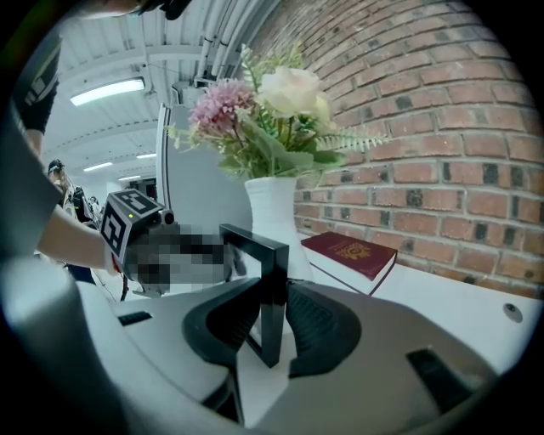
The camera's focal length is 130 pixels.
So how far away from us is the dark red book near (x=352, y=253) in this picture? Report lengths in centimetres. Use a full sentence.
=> The camera sees the dark red book near (x=352, y=253) at a depth of 25.9 cm.
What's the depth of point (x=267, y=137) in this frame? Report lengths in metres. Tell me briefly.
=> The depth of point (x=267, y=137) is 0.086 m.
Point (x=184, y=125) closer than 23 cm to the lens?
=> no
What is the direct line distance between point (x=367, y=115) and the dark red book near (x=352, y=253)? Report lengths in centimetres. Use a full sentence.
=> The vector from point (x=367, y=115) to the dark red book near (x=352, y=253) has a length of 37.2 cm.
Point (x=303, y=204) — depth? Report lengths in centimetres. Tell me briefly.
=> The range from the camera to point (x=303, y=204) is 54.0 cm.
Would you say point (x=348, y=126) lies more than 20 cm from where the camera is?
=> yes
